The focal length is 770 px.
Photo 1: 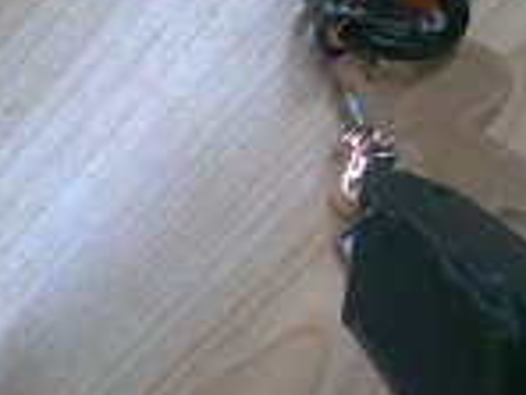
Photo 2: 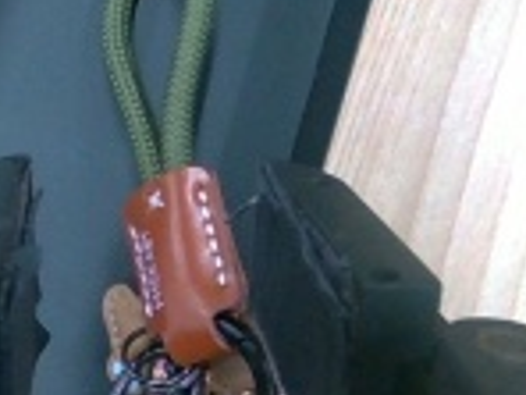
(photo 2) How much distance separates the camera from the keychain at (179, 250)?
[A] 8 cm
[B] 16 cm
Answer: B
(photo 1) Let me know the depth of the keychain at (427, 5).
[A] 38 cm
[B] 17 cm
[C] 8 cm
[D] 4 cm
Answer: B
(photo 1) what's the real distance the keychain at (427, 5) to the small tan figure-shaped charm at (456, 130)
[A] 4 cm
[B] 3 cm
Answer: B
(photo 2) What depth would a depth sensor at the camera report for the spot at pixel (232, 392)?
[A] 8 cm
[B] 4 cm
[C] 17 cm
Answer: C
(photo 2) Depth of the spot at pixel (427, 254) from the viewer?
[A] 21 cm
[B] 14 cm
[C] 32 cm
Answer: A
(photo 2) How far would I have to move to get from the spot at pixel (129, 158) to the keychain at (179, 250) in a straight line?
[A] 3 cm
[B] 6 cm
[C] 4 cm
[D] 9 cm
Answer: C
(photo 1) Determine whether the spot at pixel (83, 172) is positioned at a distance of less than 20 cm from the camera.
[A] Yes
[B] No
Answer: A
